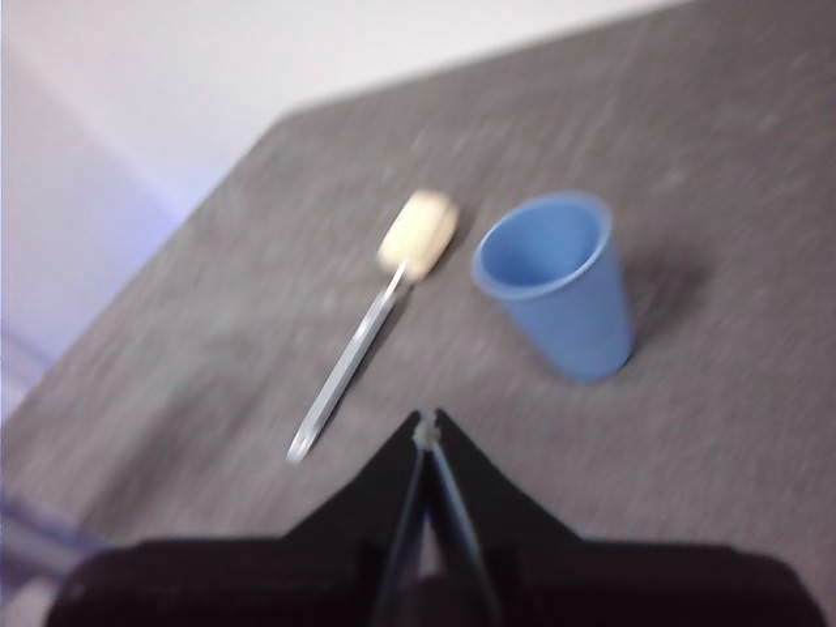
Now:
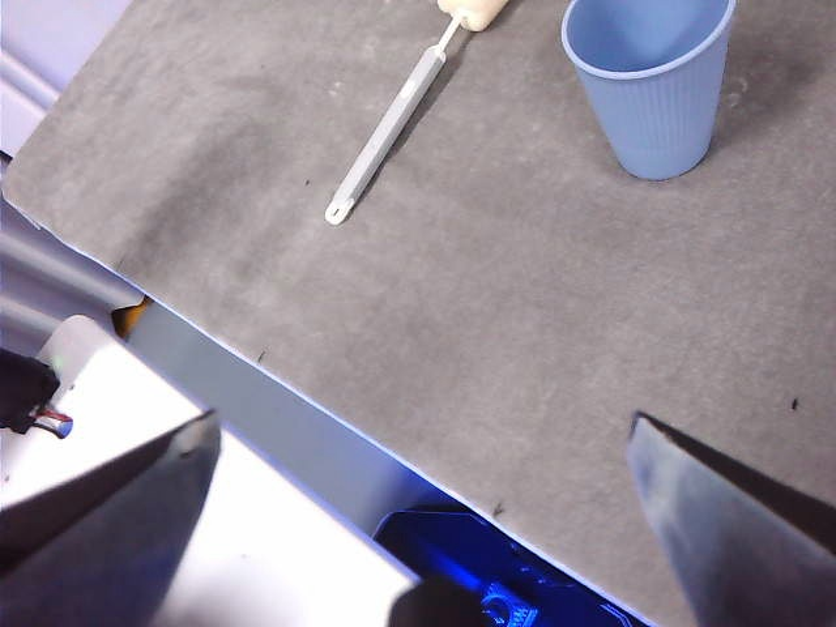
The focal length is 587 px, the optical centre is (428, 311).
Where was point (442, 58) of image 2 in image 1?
[390, 301]
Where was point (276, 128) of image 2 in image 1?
[245, 378]
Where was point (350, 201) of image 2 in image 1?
[312, 435]
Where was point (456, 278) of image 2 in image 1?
hidden
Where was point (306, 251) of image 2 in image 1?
[269, 491]
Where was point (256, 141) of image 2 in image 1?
[226, 392]
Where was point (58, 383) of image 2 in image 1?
out of view
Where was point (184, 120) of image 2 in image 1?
[159, 382]
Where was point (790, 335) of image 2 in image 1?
[752, 512]
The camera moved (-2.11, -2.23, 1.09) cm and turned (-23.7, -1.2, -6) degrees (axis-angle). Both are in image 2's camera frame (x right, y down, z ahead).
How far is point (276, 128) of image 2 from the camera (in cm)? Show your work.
In image 1: (245, 378)
Lens distortion: small
With the camera's turn undone = (245, 378) rotated by (23.7, 1.2, 6) degrees = (257, 110)
Disparity in x = 257 - 276 = -19 px
Pixels from centre = 257 - 428 = -171 px
Depth = (focal length * move right - pixels from centre * move ahead) / disparity = (587 * (-2.11) - (-171) * 1.09) / (-19) = (-1238.57 - (-186.39)) / (-19) = -1052.18 / (-19) = 55.4 cm
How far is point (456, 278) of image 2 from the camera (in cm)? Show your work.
In image 1: hidden, so can't triangulate
Depth by eye: about 40.6 cm
